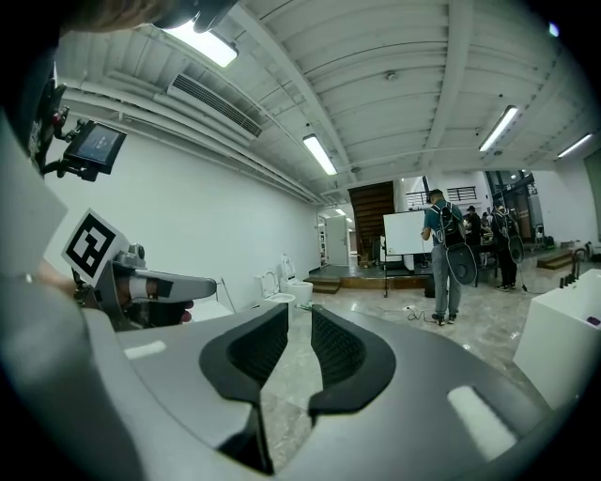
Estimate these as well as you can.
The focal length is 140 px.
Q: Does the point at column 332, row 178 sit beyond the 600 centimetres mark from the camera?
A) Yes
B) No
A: B
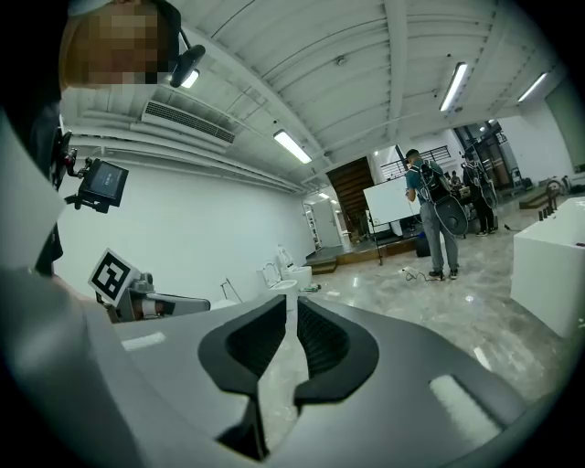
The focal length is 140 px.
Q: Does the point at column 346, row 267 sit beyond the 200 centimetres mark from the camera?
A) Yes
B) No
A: A
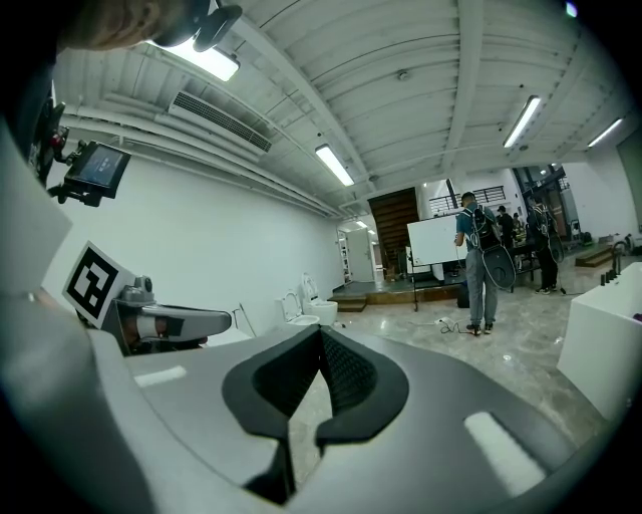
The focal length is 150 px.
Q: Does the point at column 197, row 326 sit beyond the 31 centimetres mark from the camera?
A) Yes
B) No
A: B
